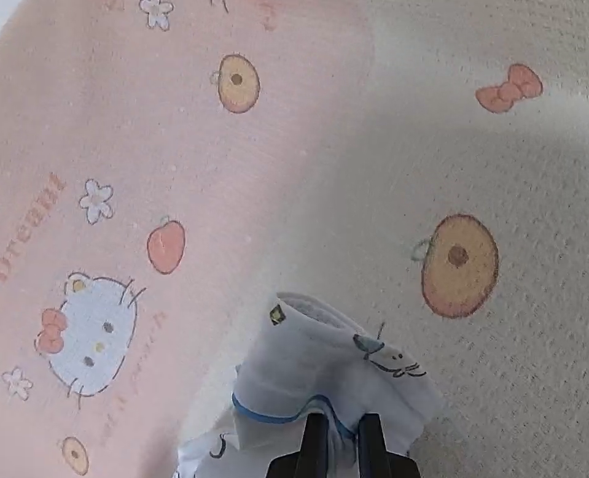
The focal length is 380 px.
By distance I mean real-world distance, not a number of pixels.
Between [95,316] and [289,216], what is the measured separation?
0.34 m

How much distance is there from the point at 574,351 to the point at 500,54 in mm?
247

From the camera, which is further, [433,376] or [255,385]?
[433,376]

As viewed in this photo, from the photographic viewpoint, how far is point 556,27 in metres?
0.20

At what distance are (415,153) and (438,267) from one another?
0.10 metres

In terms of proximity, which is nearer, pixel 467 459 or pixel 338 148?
pixel 467 459

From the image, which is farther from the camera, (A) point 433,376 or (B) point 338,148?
(B) point 338,148

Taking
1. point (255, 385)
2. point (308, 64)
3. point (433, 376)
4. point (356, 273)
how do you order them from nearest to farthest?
point (255, 385) < point (433, 376) < point (356, 273) < point (308, 64)

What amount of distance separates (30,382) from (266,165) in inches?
18.29

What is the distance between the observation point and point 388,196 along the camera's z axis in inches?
10.90

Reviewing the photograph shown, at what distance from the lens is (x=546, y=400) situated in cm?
14.2

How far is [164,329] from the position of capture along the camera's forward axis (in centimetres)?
42.2

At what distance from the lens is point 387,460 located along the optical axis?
0.09 metres

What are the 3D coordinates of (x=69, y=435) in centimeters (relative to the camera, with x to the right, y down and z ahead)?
(-35.2, 26.5, 43.3)

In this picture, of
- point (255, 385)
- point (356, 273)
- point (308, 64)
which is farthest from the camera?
point (308, 64)

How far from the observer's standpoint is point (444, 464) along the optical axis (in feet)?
0.53

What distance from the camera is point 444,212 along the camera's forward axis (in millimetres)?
236

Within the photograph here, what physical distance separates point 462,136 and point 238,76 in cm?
32.7

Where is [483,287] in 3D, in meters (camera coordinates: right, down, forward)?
(0.108, 0.025, 0.196)

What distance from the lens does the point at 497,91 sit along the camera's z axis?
0.25 metres

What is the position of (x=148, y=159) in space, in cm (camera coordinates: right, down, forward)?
(-20.7, -11.9, 50.1)

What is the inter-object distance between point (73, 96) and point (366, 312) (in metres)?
0.51

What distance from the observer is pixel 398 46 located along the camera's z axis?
1.119 ft
